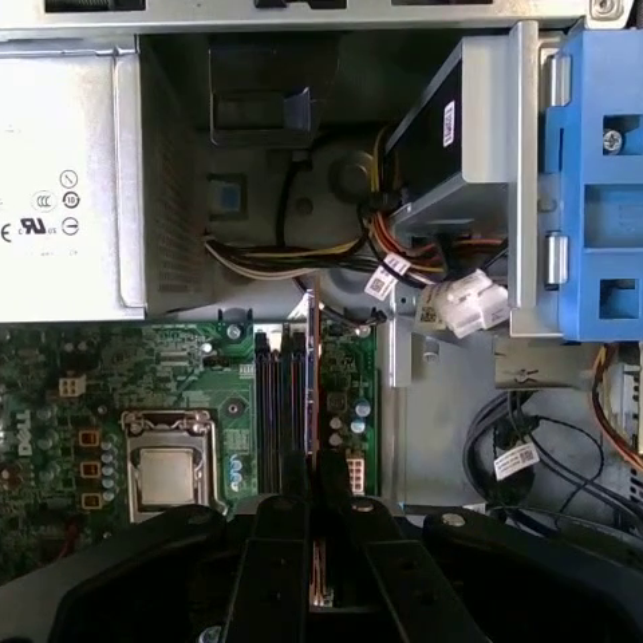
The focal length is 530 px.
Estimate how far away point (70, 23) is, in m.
0.14
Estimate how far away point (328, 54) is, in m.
0.15
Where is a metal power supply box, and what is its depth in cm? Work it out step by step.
Location: (19, 174)
Edges: (18, 44), (24, 321)
Size in pixels = √((24 − 18)² + (321 − 44)²) = 277 px
Real size ≈ 7.9 cm
Depth = focal length × real size / size in pixels = 530 × 7.9 / 277 = 15.1 cm
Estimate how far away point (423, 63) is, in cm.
17.6
